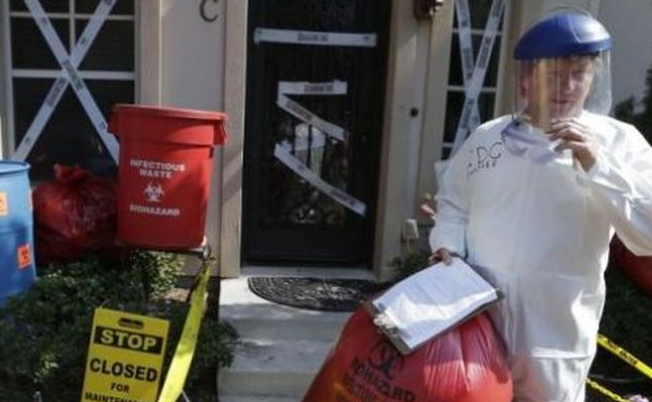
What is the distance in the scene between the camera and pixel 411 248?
5.52 metres

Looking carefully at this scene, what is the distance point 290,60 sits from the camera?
18.1 feet

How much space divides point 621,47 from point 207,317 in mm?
3959

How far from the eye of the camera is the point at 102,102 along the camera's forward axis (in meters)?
5.25

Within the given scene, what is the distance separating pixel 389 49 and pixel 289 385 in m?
2.87

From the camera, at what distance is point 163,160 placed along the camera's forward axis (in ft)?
12.6

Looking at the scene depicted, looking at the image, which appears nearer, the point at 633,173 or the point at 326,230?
the point at 633,173

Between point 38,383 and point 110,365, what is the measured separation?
603 mm

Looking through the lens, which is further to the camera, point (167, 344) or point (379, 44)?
point (379, 44)

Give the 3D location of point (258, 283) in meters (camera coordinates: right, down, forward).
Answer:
(-0.51, 0.61, 5.12)

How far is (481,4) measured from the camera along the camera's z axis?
19.0 ft

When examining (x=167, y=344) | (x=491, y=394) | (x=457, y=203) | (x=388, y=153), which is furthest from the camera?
(x=388, y=153)

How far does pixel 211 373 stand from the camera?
3.61 meters

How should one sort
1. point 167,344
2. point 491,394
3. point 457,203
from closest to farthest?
point 491,394, point 457,203, point 167,344

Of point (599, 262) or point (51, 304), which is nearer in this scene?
point (599, 262)

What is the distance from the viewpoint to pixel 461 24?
18.8 feet

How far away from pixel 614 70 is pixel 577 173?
428 centimetres

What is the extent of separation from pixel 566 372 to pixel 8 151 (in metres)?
4.37

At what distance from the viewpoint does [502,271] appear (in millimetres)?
2155

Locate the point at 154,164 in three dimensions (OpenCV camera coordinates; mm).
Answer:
(-954, -198, 3824)

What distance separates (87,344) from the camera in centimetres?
330

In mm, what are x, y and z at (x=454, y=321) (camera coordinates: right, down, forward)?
(360, 344, 2016)

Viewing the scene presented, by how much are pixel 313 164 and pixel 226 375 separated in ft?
8.00
